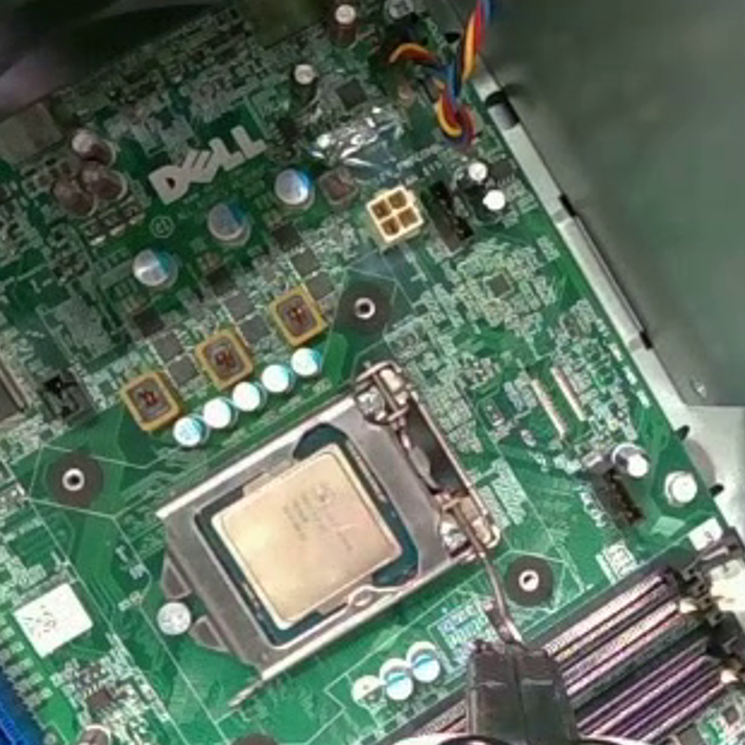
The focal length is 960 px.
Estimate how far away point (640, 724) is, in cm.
22.5
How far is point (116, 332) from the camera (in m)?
0.212
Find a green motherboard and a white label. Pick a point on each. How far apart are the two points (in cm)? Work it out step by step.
Green motherboard: pixel (20, 354), depth ≈ 20.8 cm
White label: pixel (51, 618), depth ≈ 20.8 cm
Offset across the image ≈ 5.9 cm
Depth offset = 20.8 − 20.8 = 0.0 cm
Total distance = √(offset across the image² + depth offset²) = √(5.9² + 0.0²) = 5.9 cm
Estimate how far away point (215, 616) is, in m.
0.212
